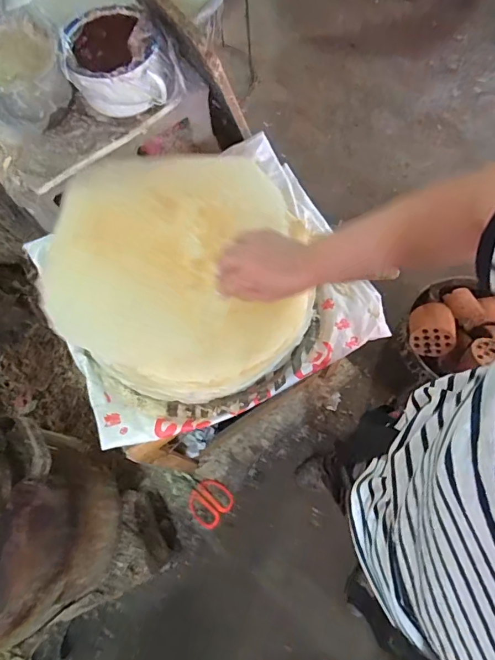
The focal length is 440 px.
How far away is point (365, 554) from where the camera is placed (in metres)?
0.464

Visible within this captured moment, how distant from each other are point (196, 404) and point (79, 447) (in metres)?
0.337

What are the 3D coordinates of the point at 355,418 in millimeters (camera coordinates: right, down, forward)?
(327, 267, 1321)

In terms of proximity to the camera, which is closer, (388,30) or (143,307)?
(143,307)

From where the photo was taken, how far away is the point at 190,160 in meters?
0.676

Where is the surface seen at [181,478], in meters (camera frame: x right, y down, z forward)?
(-0.167, 0.377, 1.105)

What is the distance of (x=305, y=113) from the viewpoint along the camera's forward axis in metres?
1.624

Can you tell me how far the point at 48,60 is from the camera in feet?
2.121

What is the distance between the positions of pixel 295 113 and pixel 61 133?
3.671 feet

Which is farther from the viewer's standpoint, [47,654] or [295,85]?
[295,85]

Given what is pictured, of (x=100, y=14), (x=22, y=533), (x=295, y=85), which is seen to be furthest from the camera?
(x=295, y=85)

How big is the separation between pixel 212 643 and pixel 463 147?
1789 mm

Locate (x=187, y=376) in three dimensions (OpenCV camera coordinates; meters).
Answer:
(-0.088, 0.068, 0.634)

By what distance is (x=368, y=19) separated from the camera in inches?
67.19

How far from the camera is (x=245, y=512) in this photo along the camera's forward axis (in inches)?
48.53

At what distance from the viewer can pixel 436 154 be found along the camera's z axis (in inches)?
63.55

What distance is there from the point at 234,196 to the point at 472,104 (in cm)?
139.5

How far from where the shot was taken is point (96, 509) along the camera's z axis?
784 mm

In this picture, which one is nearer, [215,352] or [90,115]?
[215,352]

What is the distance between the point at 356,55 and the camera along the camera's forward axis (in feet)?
5.501

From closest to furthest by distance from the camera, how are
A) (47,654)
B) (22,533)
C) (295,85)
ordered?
(22,533)
(47,654)
(295,85)

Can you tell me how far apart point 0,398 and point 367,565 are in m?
1.214

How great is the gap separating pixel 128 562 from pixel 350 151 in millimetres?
1509
